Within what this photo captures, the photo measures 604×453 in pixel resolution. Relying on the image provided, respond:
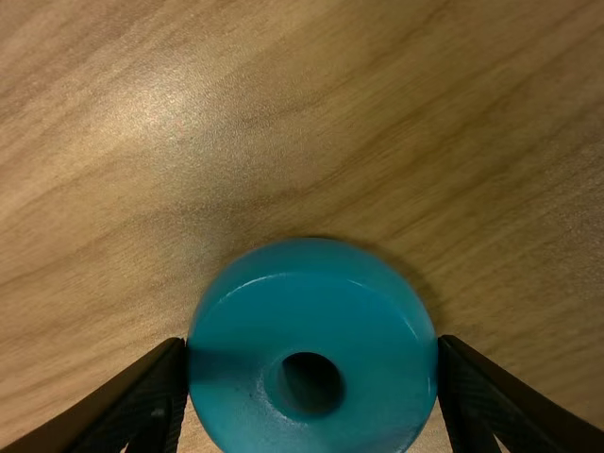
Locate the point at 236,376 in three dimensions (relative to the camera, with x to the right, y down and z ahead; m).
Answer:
(-0.016, 0.034, 0.083)

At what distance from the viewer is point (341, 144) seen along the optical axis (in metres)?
0.089

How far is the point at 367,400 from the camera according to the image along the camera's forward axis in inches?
3.27

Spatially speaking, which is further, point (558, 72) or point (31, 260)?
point (31, 260)

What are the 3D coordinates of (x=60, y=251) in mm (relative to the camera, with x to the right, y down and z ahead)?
(-68, 8, 102)

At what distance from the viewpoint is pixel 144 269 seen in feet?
0.332

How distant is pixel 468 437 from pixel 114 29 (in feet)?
0.382

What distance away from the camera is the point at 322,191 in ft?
0.302

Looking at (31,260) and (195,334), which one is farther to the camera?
(31,260)

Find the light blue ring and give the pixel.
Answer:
(284,301)

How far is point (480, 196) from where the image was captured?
0.089 meters

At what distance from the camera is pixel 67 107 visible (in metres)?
0.093

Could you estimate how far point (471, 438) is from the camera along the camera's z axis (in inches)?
2.62

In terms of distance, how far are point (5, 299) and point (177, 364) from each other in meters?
0.070

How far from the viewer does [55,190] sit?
0.098 metres

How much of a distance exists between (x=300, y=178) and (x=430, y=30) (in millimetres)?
45

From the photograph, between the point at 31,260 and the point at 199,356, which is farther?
the point at 31,260

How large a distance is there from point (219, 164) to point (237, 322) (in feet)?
0.128
